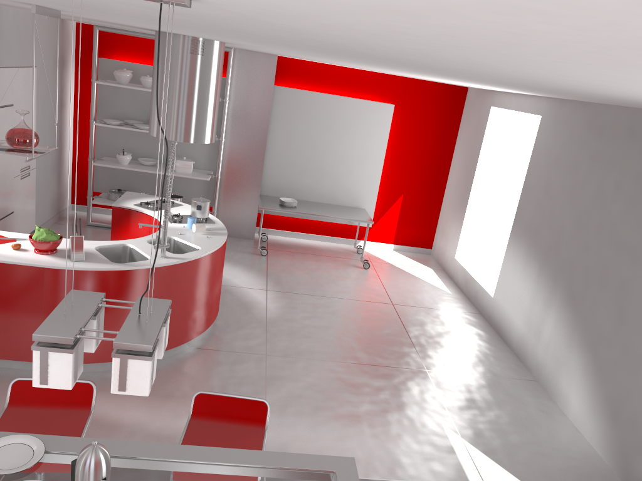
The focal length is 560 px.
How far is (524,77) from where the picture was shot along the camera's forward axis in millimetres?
2534

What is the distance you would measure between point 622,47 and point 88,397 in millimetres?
2673

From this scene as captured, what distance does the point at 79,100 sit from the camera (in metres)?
7.68

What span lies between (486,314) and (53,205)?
5.74 metres

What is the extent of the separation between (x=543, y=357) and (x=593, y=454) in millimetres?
1096

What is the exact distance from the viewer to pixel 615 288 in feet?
14.4

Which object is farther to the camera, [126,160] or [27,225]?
[126,160]

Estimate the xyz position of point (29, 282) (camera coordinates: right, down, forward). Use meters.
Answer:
(-2.08, 0.30, 3.97)

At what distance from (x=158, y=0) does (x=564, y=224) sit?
15.5 feet

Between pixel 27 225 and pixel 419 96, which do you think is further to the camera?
pixel 419 96

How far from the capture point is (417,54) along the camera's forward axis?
2.15 m

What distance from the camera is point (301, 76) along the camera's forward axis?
7.84m

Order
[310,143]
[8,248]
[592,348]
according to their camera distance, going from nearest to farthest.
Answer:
[8,248], [592,348], [310,143]

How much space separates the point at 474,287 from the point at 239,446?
4.99m

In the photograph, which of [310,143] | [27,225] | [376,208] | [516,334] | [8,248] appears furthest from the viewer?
[376,208]

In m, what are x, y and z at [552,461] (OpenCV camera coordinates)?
(1.73, 1.65, 4.15)

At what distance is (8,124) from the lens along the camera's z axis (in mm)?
5785

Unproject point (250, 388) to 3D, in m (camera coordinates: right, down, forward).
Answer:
(-0.56, 1.18, 4.44)

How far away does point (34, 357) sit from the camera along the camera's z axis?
1.44 meters

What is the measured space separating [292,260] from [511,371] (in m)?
3.25

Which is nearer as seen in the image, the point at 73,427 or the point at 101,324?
the point at 101,324

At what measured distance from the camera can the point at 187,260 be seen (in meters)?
4.49

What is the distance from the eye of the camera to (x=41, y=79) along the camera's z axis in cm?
649
